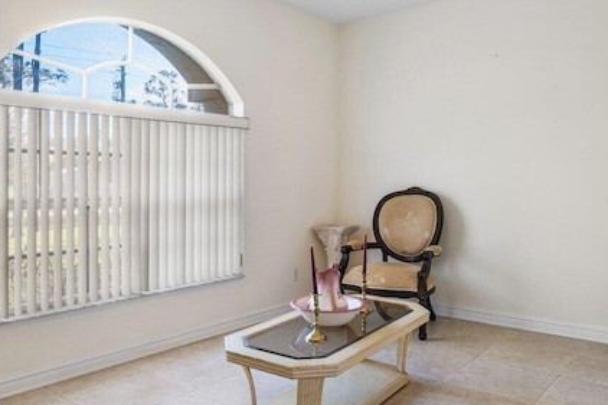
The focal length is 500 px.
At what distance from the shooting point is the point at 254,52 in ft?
13.7

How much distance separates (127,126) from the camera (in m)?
3.29

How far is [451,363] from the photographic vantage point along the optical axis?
329 centimetres

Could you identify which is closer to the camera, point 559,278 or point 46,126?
point 46,126

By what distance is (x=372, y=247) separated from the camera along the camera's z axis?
177 inches

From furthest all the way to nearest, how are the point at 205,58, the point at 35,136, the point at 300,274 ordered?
the point at 300,274, the point at 205,58, the point at 35,136

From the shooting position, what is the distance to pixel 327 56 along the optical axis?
16.3 ft

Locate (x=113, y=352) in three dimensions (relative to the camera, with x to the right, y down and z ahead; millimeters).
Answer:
(-1256, 984, 3293)

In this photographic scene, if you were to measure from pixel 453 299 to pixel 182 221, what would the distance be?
2.45 meters

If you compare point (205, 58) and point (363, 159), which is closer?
point (205, 58)

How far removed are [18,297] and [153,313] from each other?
922 millimetres

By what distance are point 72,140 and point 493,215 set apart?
10.7 ft

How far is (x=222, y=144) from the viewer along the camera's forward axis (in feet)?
12.9

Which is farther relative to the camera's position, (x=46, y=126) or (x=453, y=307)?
(x=453, y=307)

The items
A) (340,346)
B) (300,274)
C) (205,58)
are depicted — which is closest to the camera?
(340,346)

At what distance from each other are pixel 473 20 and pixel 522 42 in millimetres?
470

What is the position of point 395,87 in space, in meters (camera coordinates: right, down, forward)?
(0.87, -1.10, 4.70)

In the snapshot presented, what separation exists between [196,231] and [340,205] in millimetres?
1820

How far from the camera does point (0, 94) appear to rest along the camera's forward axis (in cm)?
272

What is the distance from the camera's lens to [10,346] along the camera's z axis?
2.84 meters

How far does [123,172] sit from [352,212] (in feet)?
8.08

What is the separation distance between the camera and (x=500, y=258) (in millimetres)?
4143

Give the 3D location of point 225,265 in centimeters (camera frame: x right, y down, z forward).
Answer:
(-63, 51, 401)
